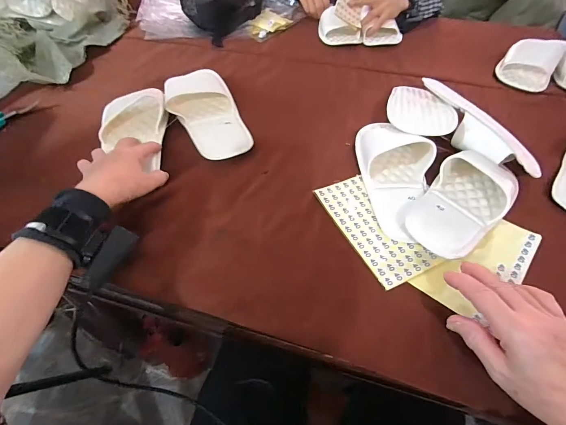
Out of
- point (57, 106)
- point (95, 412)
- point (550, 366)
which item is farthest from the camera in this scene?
point (95, 412)

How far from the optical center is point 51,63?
2.119 feet

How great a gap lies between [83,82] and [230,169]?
41.7cm

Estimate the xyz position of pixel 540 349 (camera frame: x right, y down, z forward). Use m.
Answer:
(0.189, 0.100, 0.223)

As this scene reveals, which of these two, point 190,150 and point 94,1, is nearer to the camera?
point 190,150

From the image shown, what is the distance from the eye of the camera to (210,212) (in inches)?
16.32

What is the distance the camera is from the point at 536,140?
54.2 centimetres

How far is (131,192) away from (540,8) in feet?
6.95

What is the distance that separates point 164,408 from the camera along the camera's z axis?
0.93 metres

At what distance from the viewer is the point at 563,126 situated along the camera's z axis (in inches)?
22.68

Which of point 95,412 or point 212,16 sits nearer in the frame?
point 212,16

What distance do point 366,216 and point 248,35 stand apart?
624 millimetres

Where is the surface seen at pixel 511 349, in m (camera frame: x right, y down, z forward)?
(0.179, 0.107, 0.238)

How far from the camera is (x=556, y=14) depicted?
1.50 meters

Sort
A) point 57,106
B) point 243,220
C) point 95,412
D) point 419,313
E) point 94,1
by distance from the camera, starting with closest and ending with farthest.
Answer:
point 419,313 → point 243,220 → point 57,106 → point 94,1 → point 95,412

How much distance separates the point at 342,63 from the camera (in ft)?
2.24

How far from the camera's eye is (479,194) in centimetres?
42.9

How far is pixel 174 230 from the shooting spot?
1.282 feet

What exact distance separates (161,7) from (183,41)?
0.584 ft

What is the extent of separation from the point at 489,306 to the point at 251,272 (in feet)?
0.77

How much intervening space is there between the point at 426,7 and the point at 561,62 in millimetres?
352

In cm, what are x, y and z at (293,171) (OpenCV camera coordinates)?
(1.6, -6.2, 46.5)

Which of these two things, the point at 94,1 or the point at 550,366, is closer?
the point at 550,366
